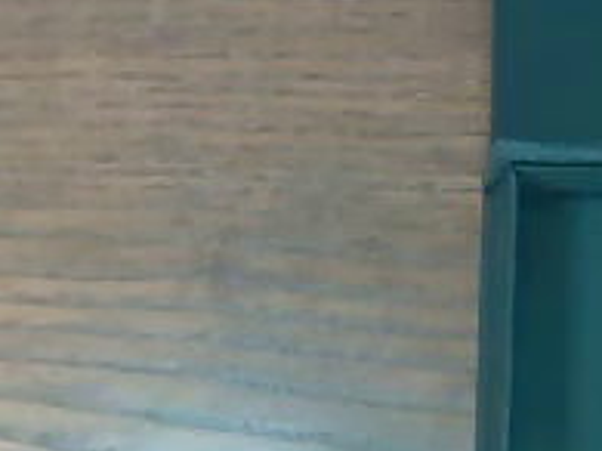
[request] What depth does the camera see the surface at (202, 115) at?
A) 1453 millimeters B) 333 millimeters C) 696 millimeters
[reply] B
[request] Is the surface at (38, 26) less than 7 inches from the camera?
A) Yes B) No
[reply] B
